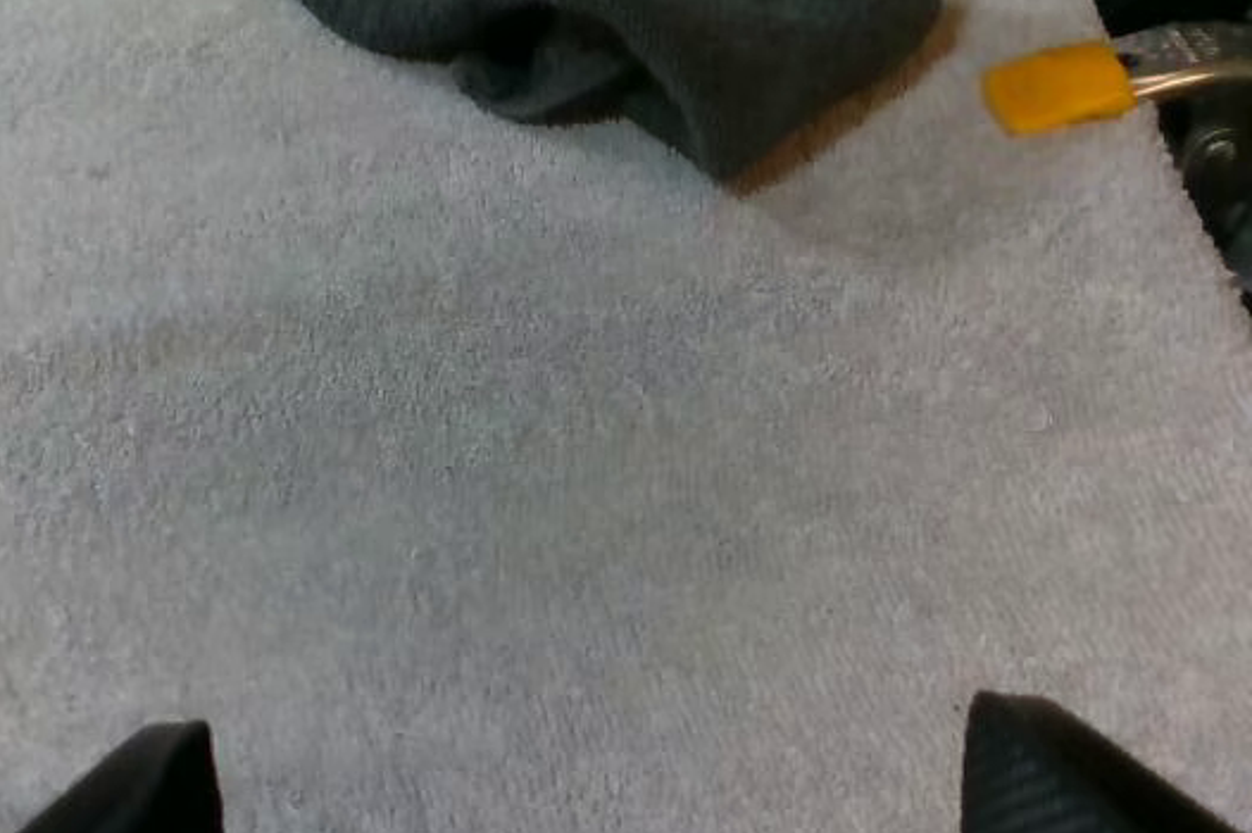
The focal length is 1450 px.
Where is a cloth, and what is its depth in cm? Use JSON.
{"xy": [715, 20], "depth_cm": 38.3}
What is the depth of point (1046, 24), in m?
0.41
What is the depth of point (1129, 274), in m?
0.35
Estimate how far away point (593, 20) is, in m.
0.39
